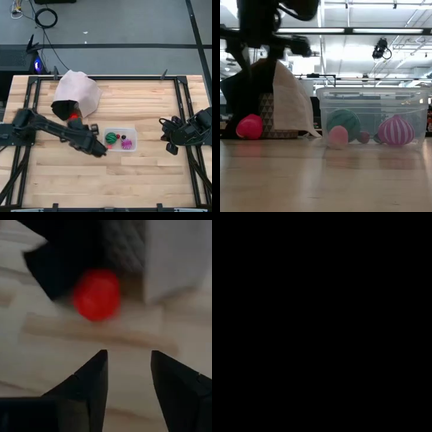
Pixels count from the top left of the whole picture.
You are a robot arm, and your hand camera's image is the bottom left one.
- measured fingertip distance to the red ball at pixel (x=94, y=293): 0.117 metres
